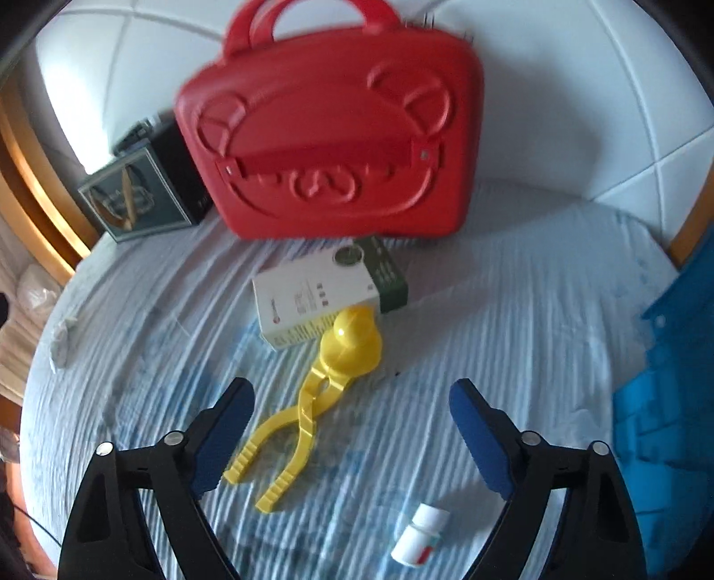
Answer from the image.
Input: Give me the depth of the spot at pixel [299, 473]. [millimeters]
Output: 185 millimeters
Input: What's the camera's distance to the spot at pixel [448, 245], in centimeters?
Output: 29.6 centimeters
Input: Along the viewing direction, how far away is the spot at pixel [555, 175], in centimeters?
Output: 31.8 centimeters
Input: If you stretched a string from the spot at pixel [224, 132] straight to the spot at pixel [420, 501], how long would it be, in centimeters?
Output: 34.7 centimeters
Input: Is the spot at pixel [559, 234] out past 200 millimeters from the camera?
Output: yes
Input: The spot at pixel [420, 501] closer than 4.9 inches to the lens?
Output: no
